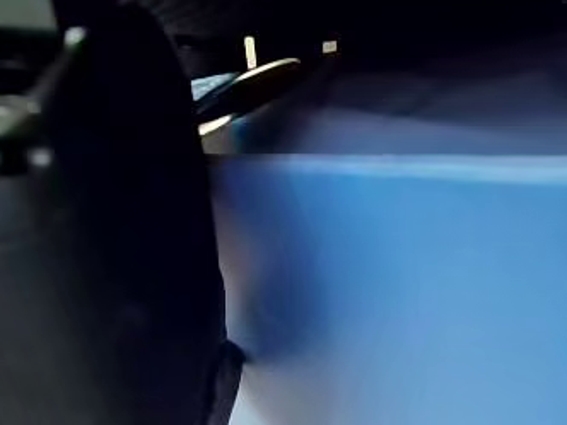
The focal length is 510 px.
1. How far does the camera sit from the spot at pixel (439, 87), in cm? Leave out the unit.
6.0
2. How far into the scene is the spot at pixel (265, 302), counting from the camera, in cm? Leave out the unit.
7.3
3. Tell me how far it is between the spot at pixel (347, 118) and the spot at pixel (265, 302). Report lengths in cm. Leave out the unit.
2.8
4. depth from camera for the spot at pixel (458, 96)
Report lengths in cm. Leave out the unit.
5.5
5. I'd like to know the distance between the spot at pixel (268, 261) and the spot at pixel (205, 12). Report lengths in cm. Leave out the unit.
3.5
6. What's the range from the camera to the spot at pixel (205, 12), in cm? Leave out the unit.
7.0
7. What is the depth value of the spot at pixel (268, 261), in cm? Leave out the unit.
6.8
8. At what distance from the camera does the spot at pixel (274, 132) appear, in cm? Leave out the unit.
6.6
